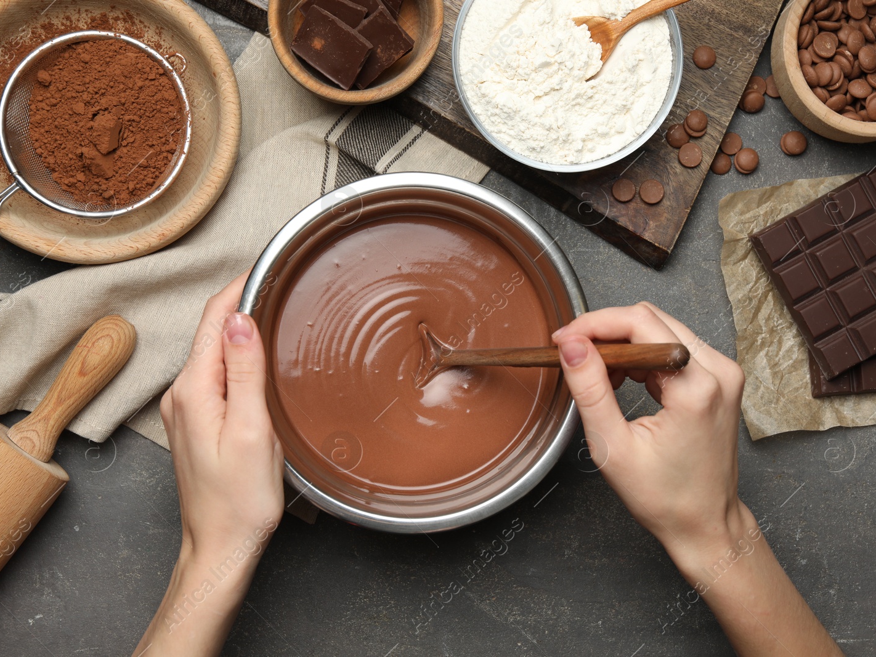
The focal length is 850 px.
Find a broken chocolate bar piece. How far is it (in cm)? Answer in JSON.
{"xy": [381, 44], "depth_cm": 58.3}
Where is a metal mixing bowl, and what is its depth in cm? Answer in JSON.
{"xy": [464, 212], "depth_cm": 52.7}
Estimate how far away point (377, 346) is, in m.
0.523
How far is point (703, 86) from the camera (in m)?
0.642
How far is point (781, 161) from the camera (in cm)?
66.5
